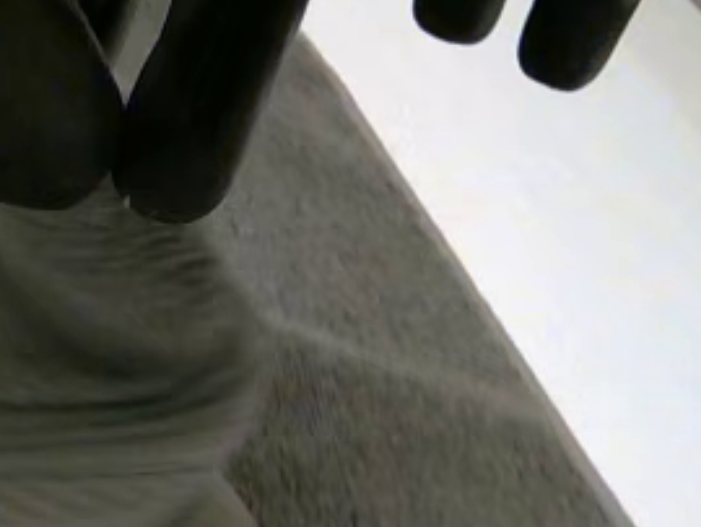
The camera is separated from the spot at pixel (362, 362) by 27.3 cm.
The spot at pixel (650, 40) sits 67.7 cm from the camera.
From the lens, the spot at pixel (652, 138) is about 53.4 cm away.
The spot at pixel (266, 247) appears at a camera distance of 27.9 cm.
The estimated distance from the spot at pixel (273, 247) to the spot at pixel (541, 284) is 12.5 cm.
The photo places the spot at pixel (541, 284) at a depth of 37.2 cm.
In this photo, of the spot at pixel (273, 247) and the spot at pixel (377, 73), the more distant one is the spot at pixel (377, 73).
